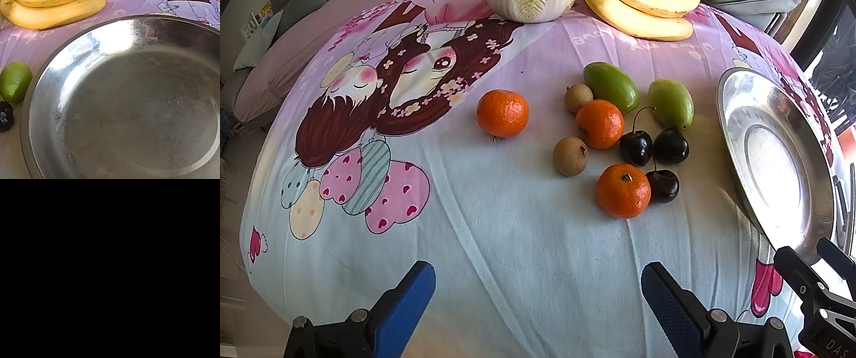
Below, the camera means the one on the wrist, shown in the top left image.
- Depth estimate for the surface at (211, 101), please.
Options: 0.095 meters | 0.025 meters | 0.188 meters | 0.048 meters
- 0.188 meters
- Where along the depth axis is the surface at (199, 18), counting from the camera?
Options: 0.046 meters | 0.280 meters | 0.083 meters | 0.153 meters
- 0.280 meters
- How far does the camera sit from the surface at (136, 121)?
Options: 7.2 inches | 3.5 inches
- 7.2 inches
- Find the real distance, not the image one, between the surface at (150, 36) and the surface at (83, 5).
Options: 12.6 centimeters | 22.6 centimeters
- 12.6 centimeters
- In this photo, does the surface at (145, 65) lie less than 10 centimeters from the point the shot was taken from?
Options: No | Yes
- No
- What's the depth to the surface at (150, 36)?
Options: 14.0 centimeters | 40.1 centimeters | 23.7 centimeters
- 23.7 centimeters
